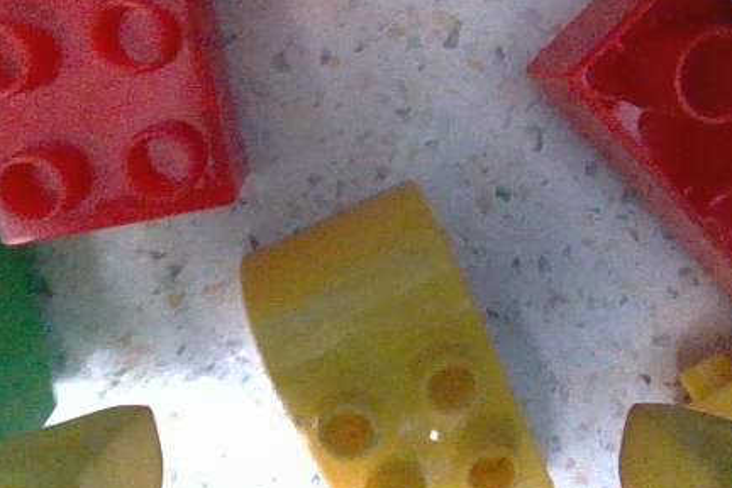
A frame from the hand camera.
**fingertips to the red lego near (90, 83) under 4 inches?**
yes

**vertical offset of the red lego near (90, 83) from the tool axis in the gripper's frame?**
Go 48 millimeters up.

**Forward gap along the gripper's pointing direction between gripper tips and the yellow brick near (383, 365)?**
It's 5 millimeters.

